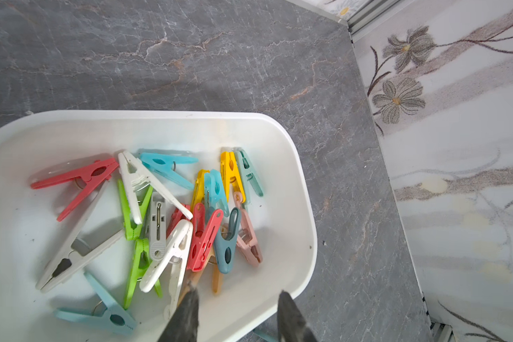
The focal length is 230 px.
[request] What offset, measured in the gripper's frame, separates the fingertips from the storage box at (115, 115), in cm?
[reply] 7.6 to the left; 5.2 up; 8.1 forward
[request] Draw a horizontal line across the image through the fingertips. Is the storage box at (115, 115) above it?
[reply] yes
